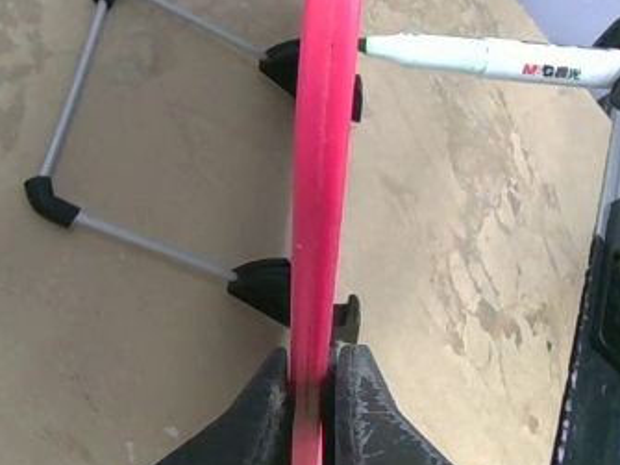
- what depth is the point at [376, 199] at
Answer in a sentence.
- Judging by eye, the point at [376, 199] is 50.8 cm from the camera.
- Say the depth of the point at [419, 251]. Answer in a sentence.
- The point at [419, 251] has a depth from the camera of 51.5 cm.
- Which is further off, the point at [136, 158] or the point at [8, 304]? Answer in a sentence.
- As for the point at [136, 158] and the point at [8, 304], the farther away is the point at [136, 158].
